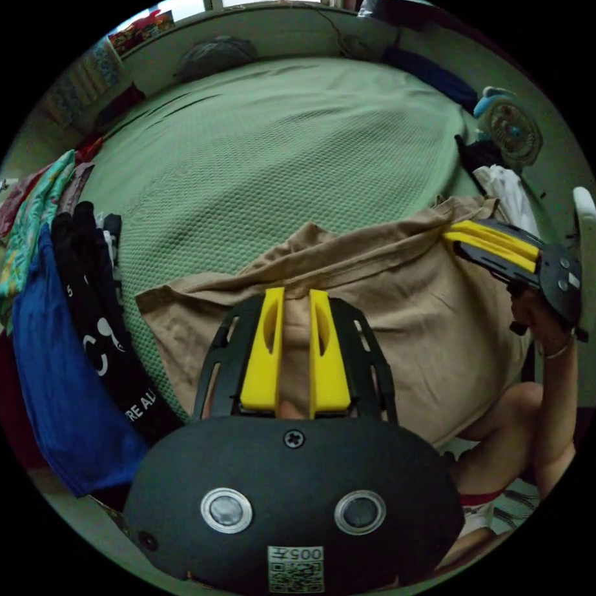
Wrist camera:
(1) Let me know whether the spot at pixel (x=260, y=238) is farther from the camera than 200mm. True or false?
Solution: True
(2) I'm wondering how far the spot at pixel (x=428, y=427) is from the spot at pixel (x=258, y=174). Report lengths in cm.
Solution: 52.6cm
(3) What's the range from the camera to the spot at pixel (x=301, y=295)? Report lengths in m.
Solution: 0.234m
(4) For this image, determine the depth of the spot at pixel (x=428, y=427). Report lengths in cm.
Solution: 21.2cm
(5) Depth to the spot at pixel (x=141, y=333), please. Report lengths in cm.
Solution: 22.3cm
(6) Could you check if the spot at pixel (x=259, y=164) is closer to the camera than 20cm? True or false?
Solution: False
